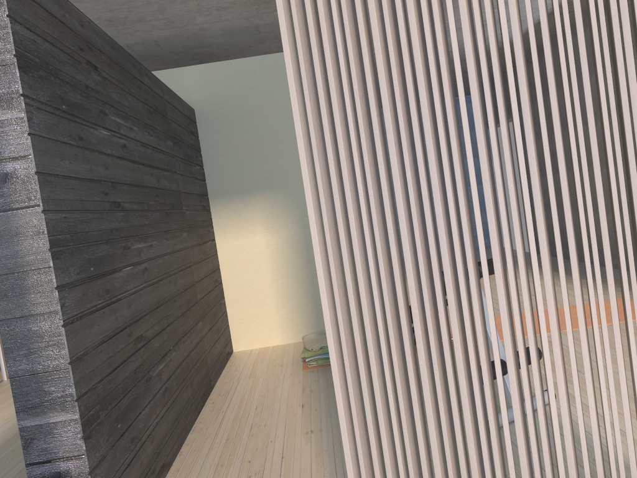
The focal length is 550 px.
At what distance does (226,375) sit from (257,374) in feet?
0.90

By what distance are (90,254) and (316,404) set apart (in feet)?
5.57

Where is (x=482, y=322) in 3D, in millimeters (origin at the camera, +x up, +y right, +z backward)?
(-201, 395, -1328)

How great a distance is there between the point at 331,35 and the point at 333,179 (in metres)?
0.34

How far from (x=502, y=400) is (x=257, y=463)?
5.27 feet

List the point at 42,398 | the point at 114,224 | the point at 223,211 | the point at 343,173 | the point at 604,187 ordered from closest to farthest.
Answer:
the point at 343,173
the point at 42,398
the point at 114,224
the point at 223,211
the point at 604,187

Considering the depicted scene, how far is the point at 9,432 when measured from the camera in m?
3.60

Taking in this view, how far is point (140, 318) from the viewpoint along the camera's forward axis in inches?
102

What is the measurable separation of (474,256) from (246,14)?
12.3ft

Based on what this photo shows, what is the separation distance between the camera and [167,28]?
176 inches

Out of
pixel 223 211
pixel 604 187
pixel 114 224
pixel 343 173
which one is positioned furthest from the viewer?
pixel 604 187

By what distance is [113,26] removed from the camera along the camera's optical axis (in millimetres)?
4267

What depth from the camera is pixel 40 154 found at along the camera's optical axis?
6.01ft

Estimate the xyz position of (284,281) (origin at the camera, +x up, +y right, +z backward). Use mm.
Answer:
(-375, -298, -4855)

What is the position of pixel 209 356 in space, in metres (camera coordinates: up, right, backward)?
(-0.83, -0.77, -3.91)

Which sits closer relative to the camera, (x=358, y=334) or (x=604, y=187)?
(x=358, y=334)

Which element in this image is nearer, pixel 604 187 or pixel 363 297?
pixel 363 297

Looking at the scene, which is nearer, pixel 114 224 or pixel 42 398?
pixel 42 398

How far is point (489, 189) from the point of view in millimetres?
1293

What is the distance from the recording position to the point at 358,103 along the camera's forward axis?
4.20 feet

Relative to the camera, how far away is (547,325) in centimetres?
421

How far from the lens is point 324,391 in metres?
3.47

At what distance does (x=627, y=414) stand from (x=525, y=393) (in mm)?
255
